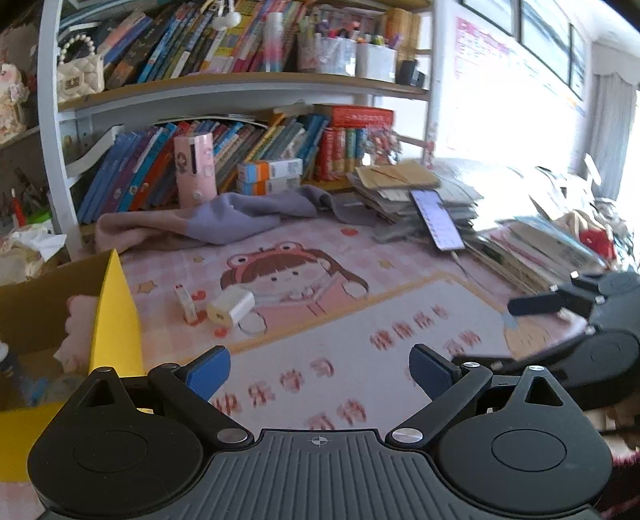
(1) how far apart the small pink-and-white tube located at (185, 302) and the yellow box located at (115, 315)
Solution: approx. 0.120 meters
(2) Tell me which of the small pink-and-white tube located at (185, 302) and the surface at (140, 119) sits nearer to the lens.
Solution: the small pink-and-white tube located at (185, 302)
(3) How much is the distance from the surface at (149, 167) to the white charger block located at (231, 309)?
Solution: approx. 0.438 meters
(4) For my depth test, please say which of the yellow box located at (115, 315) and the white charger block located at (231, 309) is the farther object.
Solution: the white charger block
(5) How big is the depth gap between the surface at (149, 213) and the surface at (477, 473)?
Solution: approx. 0.439 meters
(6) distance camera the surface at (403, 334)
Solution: approx. 0.366 meters
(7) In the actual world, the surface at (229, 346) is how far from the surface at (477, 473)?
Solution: approx. 0.326 meters
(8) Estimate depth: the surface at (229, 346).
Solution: approx. 0.334 meters
